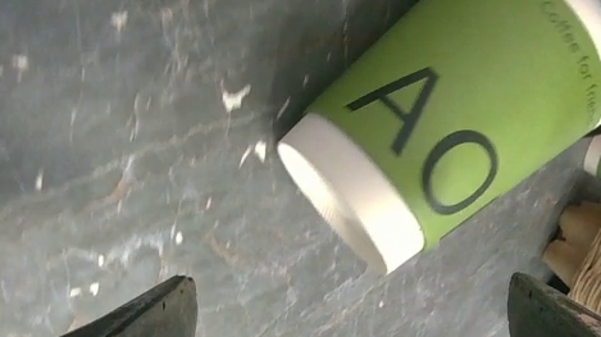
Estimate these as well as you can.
**How far are the fingers' ends from the cup @ (504,68) in centimeters?**
8.2 cm

